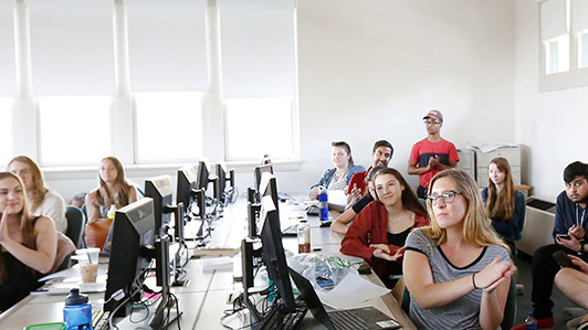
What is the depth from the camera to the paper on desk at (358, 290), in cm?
285.4
